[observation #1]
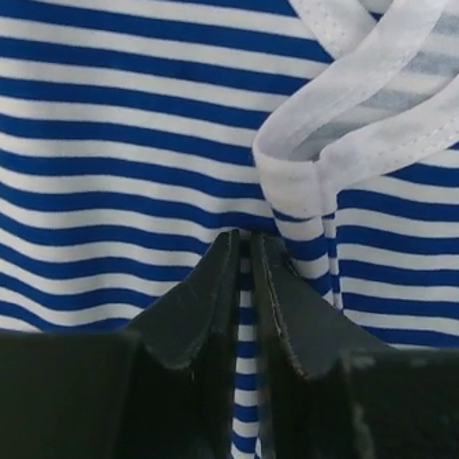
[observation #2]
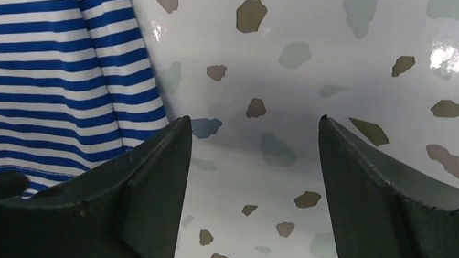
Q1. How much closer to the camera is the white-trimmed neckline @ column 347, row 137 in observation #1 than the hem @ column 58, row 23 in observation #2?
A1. 3.6 cm

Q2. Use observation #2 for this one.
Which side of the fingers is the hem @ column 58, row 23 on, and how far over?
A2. left: 9.2 cm

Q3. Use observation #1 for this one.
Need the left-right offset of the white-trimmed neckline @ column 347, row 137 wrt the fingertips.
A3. right: 2.6 cm

